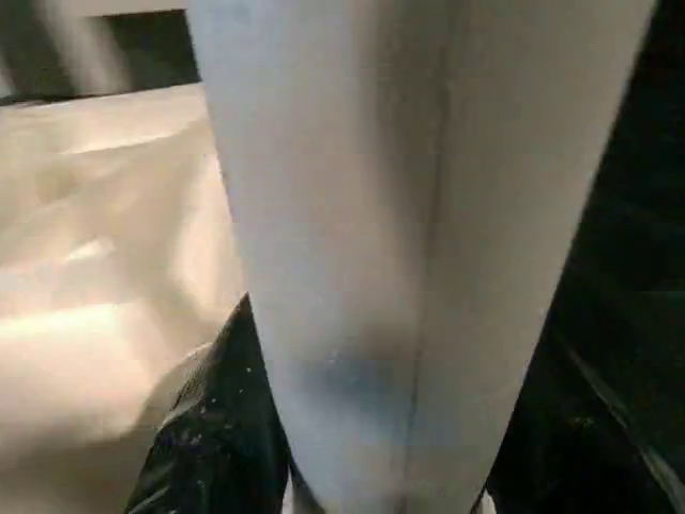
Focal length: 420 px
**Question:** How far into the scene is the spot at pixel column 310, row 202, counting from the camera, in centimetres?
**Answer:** 4.9

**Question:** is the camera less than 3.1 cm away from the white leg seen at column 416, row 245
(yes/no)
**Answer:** no

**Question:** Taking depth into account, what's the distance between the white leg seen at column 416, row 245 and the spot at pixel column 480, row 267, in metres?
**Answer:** 0.008

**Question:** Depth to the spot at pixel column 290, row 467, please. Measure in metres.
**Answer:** 0.082

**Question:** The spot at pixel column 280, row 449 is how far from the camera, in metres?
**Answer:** 0.077

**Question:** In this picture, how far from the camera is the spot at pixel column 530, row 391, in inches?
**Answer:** 2.8

